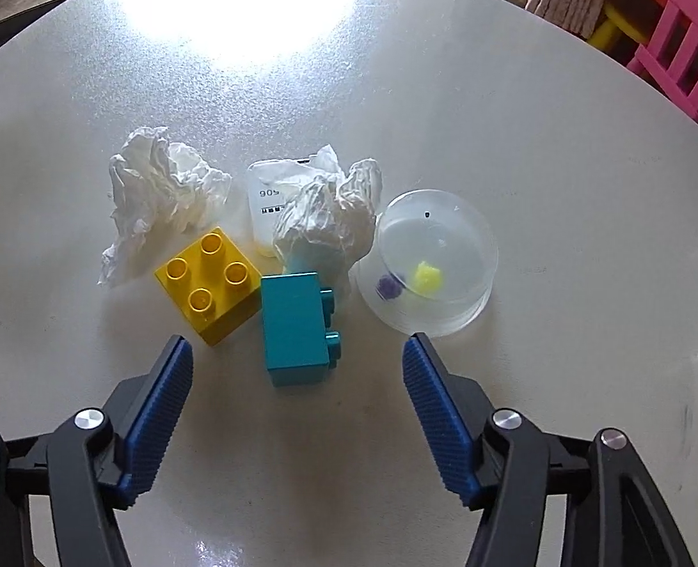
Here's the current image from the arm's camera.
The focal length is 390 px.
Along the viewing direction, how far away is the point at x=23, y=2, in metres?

1.038 m.

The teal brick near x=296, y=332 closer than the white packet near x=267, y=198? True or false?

True.

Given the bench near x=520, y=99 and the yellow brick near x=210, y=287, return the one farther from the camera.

The bench.

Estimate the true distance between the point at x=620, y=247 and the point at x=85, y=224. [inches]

11.3 in.

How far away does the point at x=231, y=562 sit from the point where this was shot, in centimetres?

11.2 cm.

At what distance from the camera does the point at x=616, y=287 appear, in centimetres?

17.6 cm.

